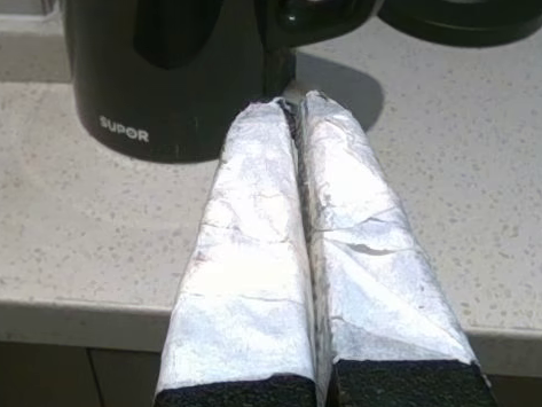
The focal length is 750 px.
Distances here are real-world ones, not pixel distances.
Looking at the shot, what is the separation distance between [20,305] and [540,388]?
279 millimetres

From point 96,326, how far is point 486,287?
0.21 meters

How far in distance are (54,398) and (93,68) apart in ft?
0.65

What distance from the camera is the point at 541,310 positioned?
0.40 meters

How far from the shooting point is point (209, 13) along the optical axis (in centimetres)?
37.1

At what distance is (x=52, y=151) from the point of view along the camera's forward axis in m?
0.45

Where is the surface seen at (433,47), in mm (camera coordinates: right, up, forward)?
(115, 112, 533)

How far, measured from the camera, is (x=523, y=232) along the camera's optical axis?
427mm

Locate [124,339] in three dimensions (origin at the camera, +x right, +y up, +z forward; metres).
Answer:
(-0.078, -0.072, 0.395)

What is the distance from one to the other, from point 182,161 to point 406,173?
0.14m

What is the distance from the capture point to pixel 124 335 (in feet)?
1.29

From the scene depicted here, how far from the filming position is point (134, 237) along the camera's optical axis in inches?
16.14

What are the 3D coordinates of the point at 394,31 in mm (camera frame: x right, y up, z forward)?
(90, 127, 544)

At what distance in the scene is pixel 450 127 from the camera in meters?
0.48

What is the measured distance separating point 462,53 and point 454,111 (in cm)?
6.3

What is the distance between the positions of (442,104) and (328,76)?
0.257 ft

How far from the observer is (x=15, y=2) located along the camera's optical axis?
0.45 meters

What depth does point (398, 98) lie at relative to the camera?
49.7 centimetres
